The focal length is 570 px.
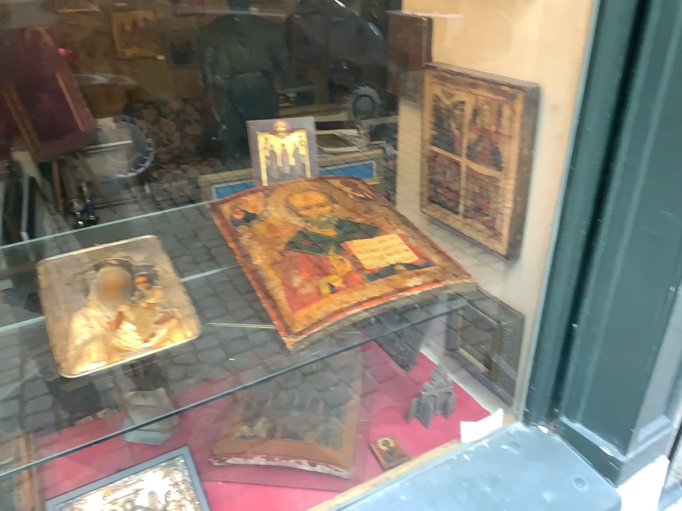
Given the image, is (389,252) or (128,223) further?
(389,252)

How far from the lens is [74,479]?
43.6 inches

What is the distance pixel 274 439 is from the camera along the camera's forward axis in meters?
1.00

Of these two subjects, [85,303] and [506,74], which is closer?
[85,303]

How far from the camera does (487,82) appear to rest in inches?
33.0

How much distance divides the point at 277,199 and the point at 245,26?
252 millimetres

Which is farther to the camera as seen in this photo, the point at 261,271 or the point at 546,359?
the point at 546,359

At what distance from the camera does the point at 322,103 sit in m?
0.72

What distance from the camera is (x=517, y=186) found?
3.57ft

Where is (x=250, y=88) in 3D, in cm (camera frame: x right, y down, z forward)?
(-10, -20, 66)

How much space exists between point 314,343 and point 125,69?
0.51 meters

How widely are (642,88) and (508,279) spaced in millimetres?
453

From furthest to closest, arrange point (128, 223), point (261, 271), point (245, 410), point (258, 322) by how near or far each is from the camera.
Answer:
1. point (245, 410)
2. point (258, 322)
3. point (261, 271)
4. point (128, 223)

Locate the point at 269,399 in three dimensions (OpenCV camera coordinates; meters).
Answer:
(-0.11, 0.24, 0.94)

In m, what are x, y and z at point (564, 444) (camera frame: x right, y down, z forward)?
(0.49, 0.41, 1.22)

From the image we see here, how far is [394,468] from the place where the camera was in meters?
1.17

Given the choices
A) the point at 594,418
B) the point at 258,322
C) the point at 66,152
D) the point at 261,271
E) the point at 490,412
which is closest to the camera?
the point at 66,152

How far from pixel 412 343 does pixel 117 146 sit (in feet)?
1.98

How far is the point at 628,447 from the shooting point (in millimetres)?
1152

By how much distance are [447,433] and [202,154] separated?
35.0 inches

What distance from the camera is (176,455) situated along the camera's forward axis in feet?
3.65

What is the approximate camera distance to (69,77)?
566 millimetres

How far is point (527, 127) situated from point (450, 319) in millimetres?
382
